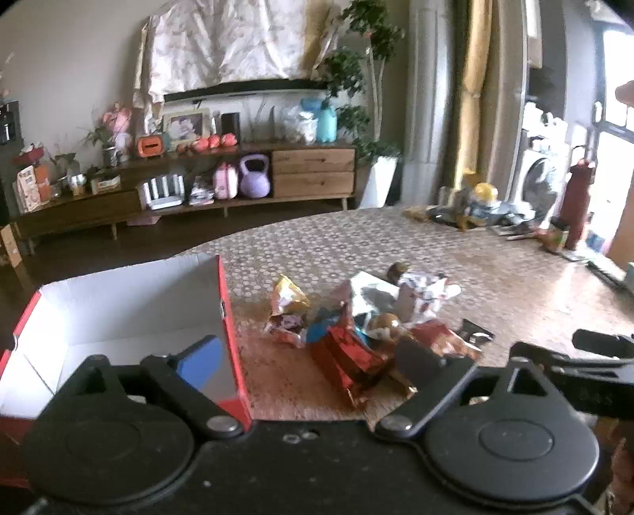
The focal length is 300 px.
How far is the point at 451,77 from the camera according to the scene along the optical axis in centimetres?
139.3

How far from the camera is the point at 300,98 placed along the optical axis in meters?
1.74

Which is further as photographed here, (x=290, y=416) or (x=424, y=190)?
(x=424, y=190)

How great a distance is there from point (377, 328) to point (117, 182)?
186.7cm

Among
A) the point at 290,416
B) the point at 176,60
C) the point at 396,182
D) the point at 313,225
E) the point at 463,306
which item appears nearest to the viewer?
the point at 290,416

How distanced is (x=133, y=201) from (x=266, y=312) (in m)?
1.60

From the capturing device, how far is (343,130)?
71.03 inches

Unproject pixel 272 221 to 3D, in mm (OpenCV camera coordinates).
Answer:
(-238, -304, 1831)

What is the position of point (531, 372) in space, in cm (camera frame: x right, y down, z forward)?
(7.5, 3.5, 7.6)

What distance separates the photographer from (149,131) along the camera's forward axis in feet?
4.93

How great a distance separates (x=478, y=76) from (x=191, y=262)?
1897 millimetres

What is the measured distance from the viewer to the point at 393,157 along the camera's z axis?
5.734ft

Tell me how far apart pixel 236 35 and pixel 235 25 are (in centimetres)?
7.6

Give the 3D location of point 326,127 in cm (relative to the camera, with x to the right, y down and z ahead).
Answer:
(9.4, -86.6, 164.6)

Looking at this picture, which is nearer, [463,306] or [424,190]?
[463,306]

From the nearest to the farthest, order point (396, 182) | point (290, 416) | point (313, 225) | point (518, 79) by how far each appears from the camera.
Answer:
point (290, 416)
point (313, 225)
point (518, 79)
point (396, 182)

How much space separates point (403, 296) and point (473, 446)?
0.34 meters

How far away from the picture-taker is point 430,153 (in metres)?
1.66

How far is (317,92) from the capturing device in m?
1.69

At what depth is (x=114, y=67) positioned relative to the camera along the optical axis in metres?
1.29

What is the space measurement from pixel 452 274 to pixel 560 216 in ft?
1.63

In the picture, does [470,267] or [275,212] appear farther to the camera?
[275,212]

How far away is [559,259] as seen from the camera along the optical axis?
0.56m
